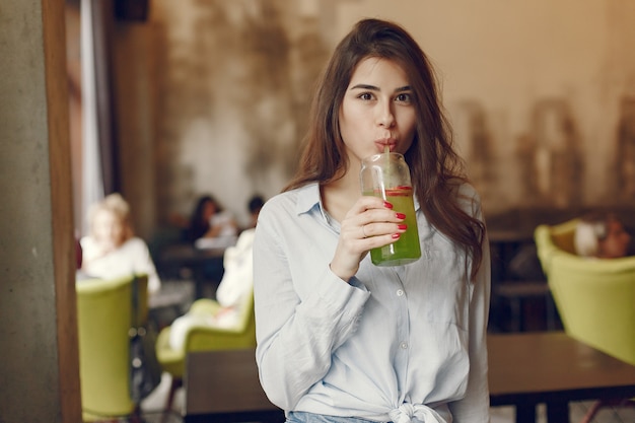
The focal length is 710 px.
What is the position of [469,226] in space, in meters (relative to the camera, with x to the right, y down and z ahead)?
(0.30, 0.03, 1.43)

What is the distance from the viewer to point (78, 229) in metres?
6.60

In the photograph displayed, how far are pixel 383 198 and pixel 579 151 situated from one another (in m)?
7.47

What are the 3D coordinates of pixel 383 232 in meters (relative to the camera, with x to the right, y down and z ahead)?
(0.11, 0.04, 1.21)

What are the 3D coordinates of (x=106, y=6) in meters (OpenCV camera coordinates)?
(-2.13, -2.06, 7.14)

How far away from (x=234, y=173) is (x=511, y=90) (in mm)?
3299

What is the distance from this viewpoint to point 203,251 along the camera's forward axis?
6.25 m

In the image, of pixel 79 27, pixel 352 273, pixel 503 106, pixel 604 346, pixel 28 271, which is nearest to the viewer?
pixel 352 273

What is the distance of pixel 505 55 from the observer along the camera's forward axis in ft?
26.8

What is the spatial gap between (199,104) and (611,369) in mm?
6282

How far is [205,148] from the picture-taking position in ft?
25.6

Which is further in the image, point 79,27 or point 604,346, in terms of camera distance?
point 79,27

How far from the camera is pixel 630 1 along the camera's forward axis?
830cm

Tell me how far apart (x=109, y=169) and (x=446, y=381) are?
5.95 m

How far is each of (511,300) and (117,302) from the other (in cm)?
413

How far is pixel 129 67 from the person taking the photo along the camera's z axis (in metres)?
7.57

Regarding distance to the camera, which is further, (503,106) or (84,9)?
(503,106)

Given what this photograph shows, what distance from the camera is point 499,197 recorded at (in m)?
8.17

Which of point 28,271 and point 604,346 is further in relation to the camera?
point 604,346

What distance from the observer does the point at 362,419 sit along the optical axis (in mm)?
1309

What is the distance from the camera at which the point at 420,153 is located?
1.46m

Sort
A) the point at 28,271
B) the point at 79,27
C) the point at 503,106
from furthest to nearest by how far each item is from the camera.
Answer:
the point at 503,106
the point at 79,27
the point at 28,271

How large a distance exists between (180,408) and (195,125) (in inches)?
163
